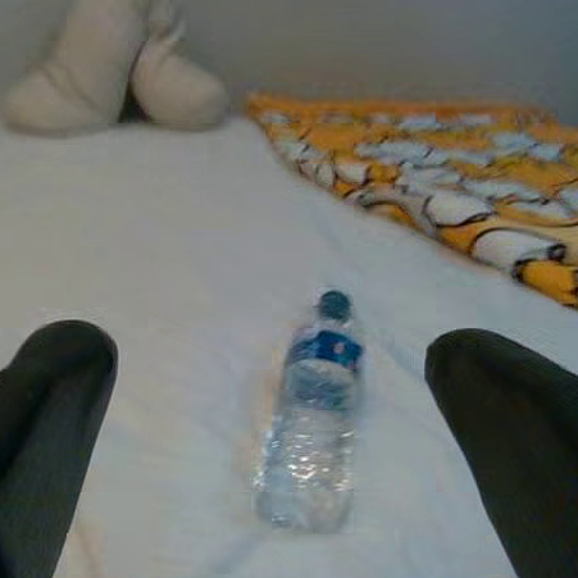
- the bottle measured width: 6.1 cm
